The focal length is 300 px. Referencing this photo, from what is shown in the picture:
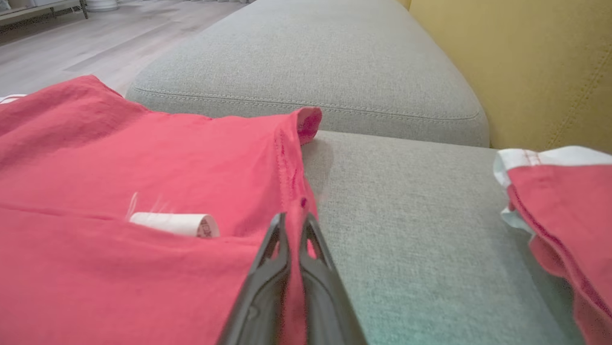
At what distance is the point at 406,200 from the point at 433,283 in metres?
0.059

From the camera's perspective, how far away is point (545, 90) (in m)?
0.377

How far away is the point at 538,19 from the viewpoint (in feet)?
1.319

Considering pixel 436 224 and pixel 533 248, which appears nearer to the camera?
pixel 533 248

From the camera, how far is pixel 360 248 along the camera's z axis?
145 millimetres

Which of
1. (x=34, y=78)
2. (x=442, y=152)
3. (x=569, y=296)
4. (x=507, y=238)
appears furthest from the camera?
(x=34, y=78)

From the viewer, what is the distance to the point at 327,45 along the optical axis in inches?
20.11

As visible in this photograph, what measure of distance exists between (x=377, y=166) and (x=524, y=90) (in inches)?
12.74

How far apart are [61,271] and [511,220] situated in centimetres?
21.1

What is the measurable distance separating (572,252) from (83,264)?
0.187 metres

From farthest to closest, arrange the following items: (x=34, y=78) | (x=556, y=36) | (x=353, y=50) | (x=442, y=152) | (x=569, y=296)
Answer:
(x=34, y=78)
(x=353, y=50)
(x=556, y=36)
(x=442, y=152)
(x=569, y=296)

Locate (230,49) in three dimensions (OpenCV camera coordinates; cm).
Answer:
(-12.2, -19.7, 48.7)

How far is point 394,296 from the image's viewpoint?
124 mm

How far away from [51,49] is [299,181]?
2.294 metres

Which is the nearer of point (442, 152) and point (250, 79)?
point (442, 152)

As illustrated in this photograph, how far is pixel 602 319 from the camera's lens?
0.093m

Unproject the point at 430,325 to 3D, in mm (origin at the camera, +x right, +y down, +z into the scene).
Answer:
(49, 61, 115)

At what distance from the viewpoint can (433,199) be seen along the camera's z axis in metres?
0.185

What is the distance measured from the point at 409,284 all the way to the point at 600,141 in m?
0.364

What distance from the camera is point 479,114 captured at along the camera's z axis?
422 mm

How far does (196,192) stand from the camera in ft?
0.528

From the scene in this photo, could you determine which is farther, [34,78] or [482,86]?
[34,78]

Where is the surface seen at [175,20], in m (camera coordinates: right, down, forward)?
(-1.042, -1.209, 2.404)
